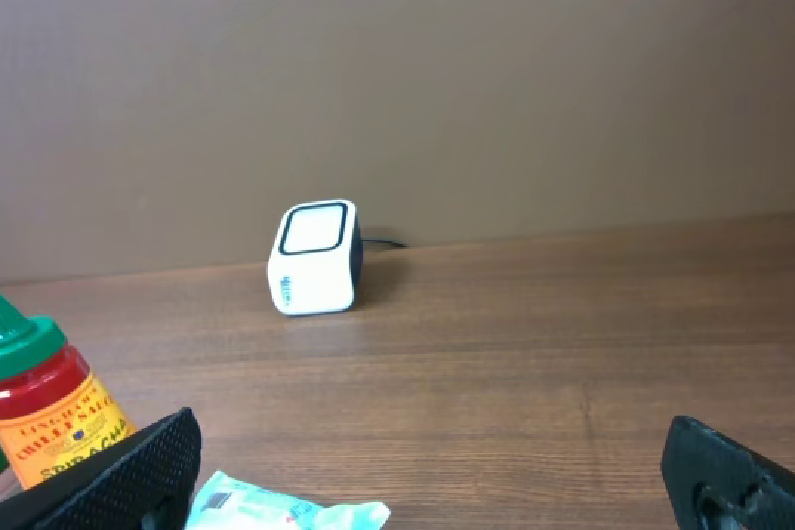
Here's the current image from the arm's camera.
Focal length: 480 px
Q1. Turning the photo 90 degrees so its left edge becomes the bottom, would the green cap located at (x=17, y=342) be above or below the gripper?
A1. Below

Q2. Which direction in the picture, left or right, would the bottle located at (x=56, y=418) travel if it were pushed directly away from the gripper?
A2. Left

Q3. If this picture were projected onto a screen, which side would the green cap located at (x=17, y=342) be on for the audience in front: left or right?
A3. Left

